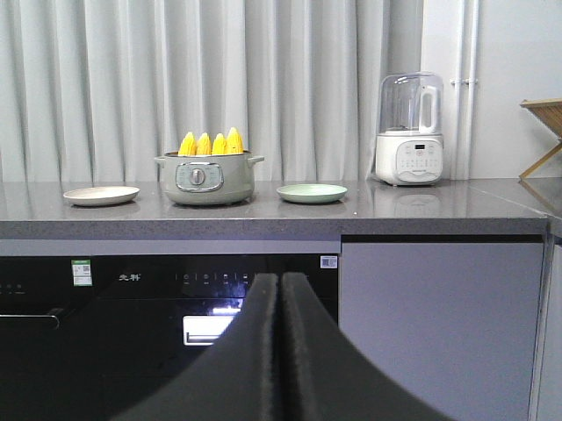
To bring the white plate at (111, 195) to the horizontal middle of the image, push it to the right.
The horizontal direction the white blender at (408, 153) must move in the image to reach the white plate at (111, 195) is left.
